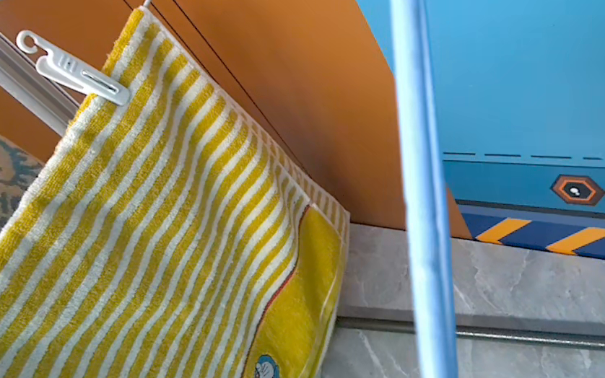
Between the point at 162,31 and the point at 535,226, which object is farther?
the point at 535,226

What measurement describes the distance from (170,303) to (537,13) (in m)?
0.34

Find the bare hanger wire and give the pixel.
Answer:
[414,113]

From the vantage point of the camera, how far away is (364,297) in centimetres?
62.2

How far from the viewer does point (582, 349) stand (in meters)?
0.44

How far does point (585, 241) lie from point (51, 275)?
47.3 centimetres

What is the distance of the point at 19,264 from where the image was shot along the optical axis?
0.33 m

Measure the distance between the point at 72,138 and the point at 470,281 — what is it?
1.389ft

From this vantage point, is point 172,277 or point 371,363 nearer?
point 172,277

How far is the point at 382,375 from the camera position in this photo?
0.55 m

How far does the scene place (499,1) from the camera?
0.31 m

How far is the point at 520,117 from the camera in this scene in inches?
15.28

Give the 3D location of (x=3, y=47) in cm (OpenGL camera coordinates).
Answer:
(-41.9, 19.3, -75.6)

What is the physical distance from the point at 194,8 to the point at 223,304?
0.867 ft

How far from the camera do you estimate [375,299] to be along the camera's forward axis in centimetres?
61.1

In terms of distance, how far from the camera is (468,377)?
49.4cm

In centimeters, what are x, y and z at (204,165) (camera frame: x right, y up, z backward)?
(-8.0, 2.0, -43.3)

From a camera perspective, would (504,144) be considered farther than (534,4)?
Yes
